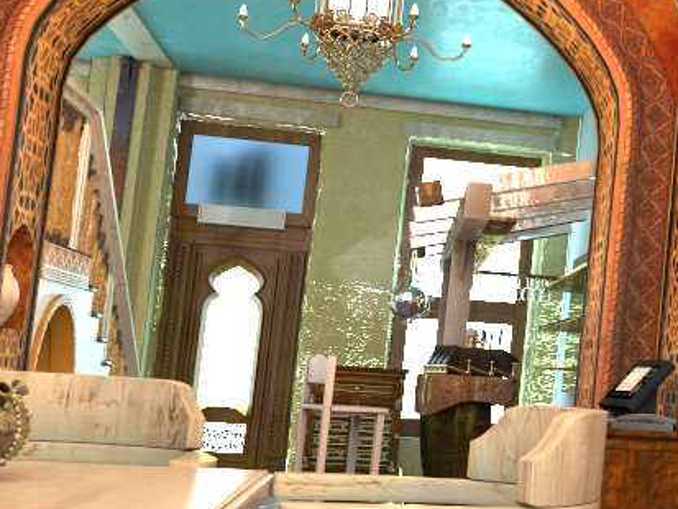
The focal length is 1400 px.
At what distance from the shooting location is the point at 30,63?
31.7 ft

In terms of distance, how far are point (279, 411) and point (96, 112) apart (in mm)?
6140

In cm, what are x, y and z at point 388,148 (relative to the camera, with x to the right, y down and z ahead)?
(55, -124, 1718)

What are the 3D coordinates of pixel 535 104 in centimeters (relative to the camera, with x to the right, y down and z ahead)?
(216, -176, 1656)

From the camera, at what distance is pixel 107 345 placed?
44.5 ft

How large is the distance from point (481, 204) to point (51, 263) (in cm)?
287

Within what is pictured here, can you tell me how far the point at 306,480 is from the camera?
9.80ft

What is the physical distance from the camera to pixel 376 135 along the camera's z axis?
17189 mm

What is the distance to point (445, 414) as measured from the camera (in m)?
10.6

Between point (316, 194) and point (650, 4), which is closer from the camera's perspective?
point (650, 4)

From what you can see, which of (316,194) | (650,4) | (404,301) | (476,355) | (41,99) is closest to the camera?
(650,4)

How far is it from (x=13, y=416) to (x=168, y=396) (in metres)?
1.14

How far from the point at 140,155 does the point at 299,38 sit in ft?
8.97

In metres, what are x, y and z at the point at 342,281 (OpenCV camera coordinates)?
(0.06, 0.31, 17.08)

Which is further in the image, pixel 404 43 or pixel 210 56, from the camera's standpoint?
pixel 210 56

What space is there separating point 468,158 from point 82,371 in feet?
20.9

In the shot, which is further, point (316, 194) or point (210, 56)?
point (316, 194)

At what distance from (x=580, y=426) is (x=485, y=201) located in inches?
304

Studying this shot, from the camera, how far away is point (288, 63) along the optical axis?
16034 mm

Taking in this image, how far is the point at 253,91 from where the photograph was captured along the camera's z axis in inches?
677

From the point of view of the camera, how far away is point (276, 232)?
17361 millimetres

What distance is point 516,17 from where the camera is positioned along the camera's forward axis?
12733mm

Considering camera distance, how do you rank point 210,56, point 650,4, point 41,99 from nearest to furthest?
point 650,4 → point 41,99 → point 210,56
